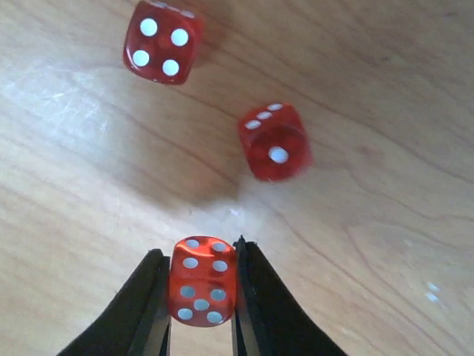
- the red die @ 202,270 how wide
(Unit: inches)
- Somewhere near 0.6 inches.
